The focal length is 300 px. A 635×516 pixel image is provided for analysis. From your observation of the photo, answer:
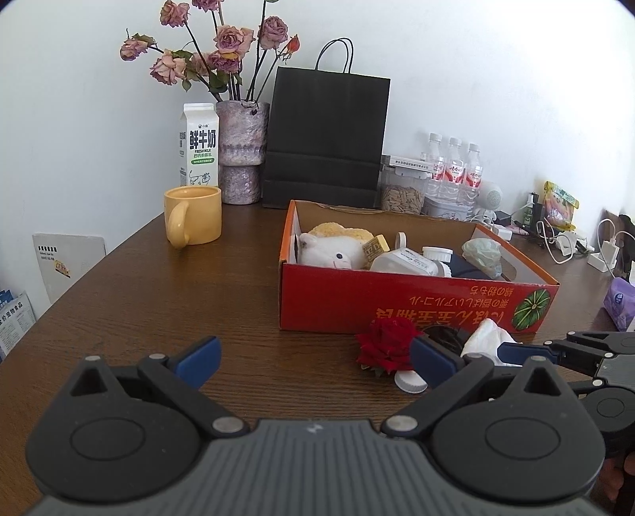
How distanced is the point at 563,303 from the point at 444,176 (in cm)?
44.8

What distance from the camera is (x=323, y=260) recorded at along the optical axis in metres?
0.317

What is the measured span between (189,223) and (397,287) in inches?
12.45

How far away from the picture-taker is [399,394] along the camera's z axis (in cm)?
21.6

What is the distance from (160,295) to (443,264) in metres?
0.344

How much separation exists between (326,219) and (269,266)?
4.90 inches

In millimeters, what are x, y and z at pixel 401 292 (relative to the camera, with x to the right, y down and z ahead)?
(77, 24, 257)

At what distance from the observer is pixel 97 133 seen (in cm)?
65.1

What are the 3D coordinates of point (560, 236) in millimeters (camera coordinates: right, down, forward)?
(690, -80, 622)

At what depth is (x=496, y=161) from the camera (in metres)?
0.724

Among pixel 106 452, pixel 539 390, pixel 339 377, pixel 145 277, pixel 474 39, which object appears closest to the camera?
pixel 106 452

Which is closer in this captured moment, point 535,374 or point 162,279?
point 535,374

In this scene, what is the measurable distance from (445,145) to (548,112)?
45.3cm

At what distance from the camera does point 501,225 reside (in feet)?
2.451

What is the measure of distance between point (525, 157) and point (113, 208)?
1297 millimetres

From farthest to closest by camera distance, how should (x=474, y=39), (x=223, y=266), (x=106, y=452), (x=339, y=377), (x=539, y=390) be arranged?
1. (x=474, y=39)
2. (x=223, y=266)
3. (x=339, y=377)
4. (x=539, y=390)
5. (x=106, y=452)

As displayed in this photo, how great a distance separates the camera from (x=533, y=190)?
75.9 centimetres

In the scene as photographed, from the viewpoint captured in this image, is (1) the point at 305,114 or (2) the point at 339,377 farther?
(1) the point at 305,114

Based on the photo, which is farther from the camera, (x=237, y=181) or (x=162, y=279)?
(x=237, y=181)

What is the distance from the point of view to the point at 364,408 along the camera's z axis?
20.3 centimetres

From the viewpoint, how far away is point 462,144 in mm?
694

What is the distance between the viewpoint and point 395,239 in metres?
0.476

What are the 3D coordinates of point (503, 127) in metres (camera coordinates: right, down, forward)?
(0.556, -0.409, 0.679)
